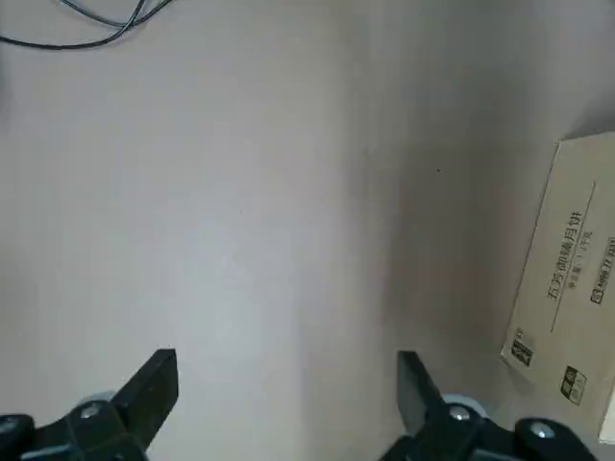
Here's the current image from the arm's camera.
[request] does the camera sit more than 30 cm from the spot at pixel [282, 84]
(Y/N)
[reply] Y
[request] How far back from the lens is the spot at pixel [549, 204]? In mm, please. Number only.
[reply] 542
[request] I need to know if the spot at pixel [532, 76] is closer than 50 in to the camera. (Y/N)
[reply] Y
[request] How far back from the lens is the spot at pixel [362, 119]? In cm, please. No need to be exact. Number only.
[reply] 54
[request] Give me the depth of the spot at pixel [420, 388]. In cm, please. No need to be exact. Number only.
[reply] 11
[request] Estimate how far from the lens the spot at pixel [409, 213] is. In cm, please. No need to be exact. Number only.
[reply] 56
